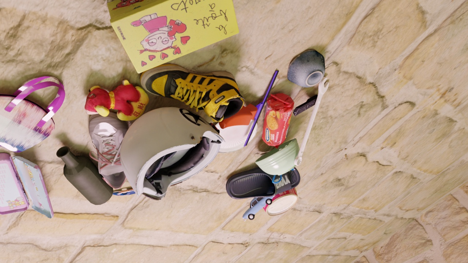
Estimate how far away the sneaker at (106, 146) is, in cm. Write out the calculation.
Edges: (112, 112), (112, 187)
Actual size across the line of sight ≈ 18.6 cm
Size in the image = 187 - 112 = 75 px
Focal length ≈ 340 px
Depth = focal length × actual size / size in the image = 340 × 18.6 / 75 = 84.3 cm
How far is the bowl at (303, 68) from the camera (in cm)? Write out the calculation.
Edges: (306, 49), (306, 87)
Actual size across the line of sight ≈ 10.1 cm
Size in the image = 87 - 49 = 38 px
Depth = focal length × actual size / size in the image = 340 × 10.1 / 38 = 90.4 cm
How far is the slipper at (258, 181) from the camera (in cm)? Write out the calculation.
Edges: (225, 184), (300, 179)
Actual size across the line of sight ≈ 25.4 cm
Size in the image = √((300 - 225)² + (184 - 179)²) = 75 px
Depth = focal length × actual size / size in the image = 340 × 25.4 / 75 = 115.1 cm
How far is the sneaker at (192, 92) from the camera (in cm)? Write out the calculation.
Edges: (146, 70), (237, 112)
Actual size across the line of sight ≈ 22.8 cm
Size in the image = √((237 - 146)² + (112 - 70)²) = 100 px
Depth = focal length × actual size / size in the image = 340 × 22.8 / 100 = 77.5 cm
